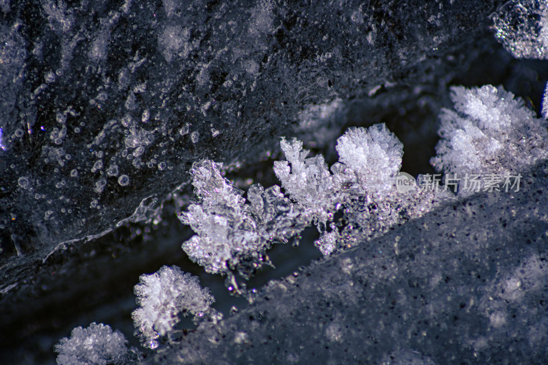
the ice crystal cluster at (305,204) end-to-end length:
3.8 centimeters.
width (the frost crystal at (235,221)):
1.8 centimeters.
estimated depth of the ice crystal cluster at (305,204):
8.7 centimeters.
